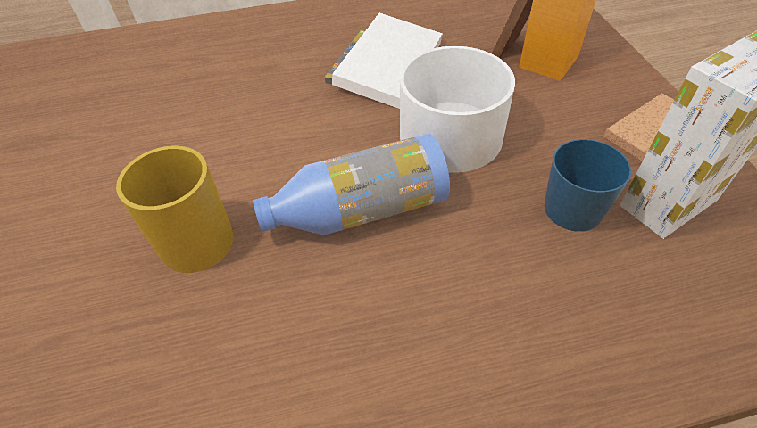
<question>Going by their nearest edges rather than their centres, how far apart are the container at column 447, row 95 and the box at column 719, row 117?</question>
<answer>12.9 cm</answer>
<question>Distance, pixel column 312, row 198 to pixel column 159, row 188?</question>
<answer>14.2 cm</answer>
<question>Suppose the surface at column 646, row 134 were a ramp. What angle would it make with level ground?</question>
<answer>0°</answer>
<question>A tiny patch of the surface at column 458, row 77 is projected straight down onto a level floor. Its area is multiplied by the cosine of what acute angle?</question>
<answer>90°</answer>
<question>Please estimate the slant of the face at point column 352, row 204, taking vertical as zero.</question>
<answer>26°</answer>
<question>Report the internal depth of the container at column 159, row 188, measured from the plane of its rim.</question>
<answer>8.2 cm</answer>
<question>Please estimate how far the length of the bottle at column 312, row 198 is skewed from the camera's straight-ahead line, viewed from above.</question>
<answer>73°</answer>
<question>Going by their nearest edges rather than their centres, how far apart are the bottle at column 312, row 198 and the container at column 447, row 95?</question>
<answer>0.4 cm</answer>
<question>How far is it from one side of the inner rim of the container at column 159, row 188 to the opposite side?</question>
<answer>6.4 cm</answer>
